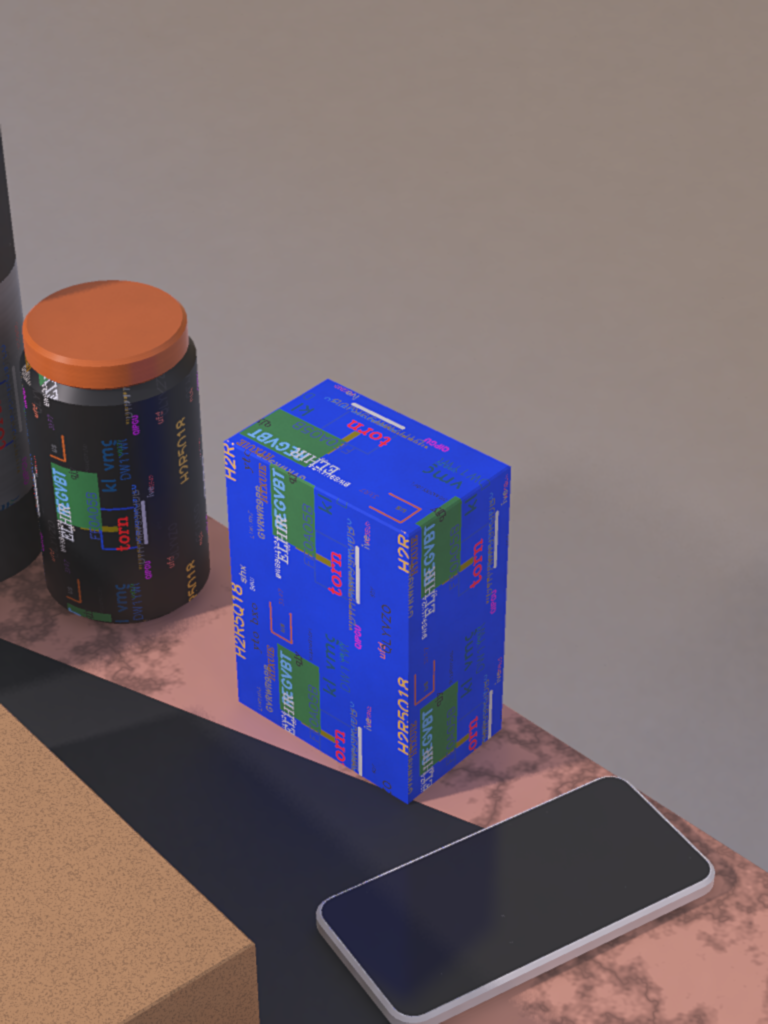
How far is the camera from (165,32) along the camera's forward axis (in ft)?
12.120

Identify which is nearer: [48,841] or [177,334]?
[48,841]

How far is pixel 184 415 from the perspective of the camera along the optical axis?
3.170ft

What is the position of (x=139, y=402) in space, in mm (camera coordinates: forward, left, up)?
(943, 106, 47)

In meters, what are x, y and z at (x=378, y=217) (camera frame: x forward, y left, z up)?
(3.162, 0.008, 0.428)

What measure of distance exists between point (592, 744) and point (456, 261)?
3.319 feet

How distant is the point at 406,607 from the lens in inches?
33.73

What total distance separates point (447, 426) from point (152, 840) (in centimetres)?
184.3

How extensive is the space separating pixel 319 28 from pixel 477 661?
293.1 cm

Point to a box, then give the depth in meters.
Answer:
[369,584], 0.866 meters

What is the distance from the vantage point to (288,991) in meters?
0.836

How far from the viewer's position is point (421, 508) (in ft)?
2.787

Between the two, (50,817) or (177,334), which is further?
(177,334)

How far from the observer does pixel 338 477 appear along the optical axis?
867mm

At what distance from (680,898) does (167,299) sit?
0.346 metres

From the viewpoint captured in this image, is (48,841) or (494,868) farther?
(494,868)

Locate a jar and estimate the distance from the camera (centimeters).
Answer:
[116, 450], 95.4 centimeters

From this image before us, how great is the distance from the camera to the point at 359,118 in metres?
3.425

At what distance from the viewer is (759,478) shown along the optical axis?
2.627m
